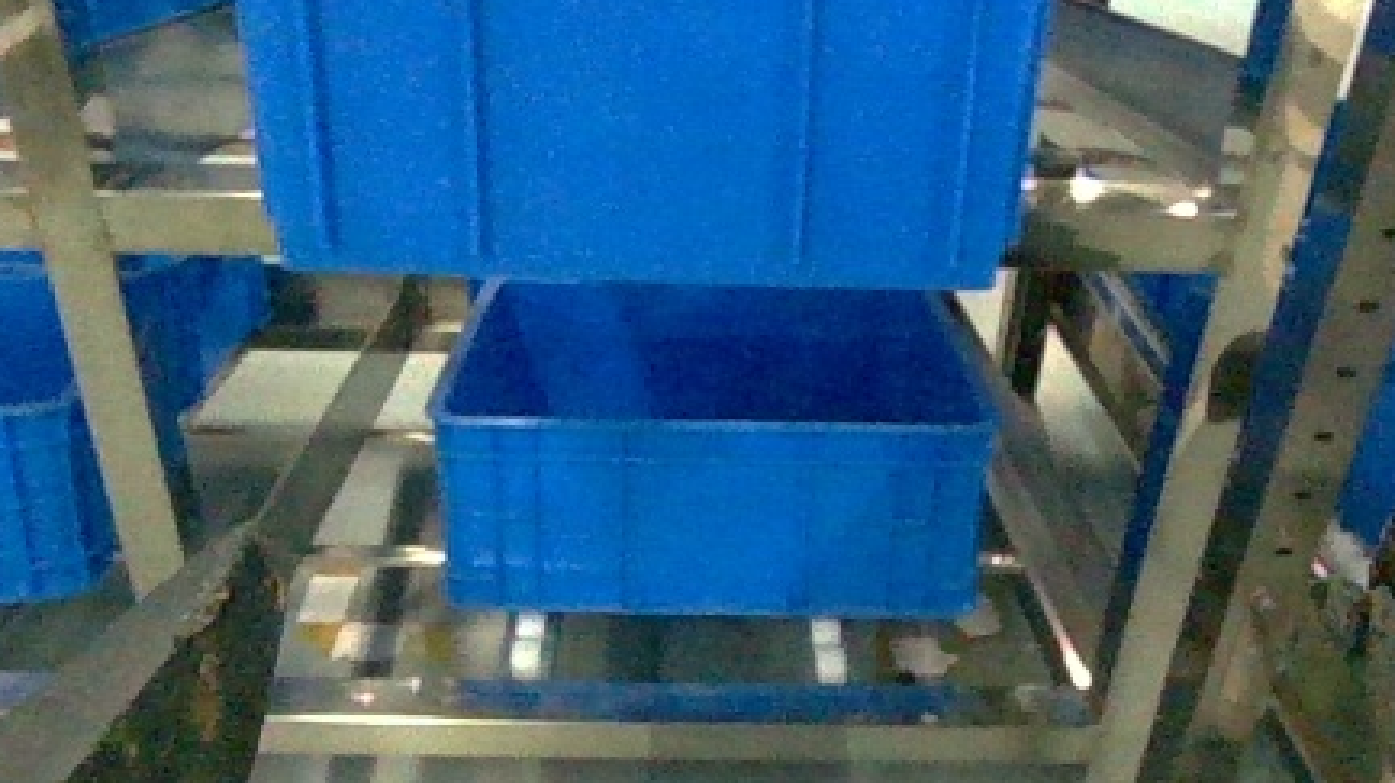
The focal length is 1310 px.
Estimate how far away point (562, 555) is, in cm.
99.2
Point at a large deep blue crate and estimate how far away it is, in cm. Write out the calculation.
Location: (729, 56)
Opposite edges: (245, 45), (1034, 63)
Size in the image = √((1034 − 245)² + (63 − 45)²) = 789 px
Physical size ≈ 32.2 cm
Depth = focal length × physical size ÷ size in the image = 1310 × 32.2 ÷ 789 = 53.5 cm
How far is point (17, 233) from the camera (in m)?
0.710
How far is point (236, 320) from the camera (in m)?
1.434
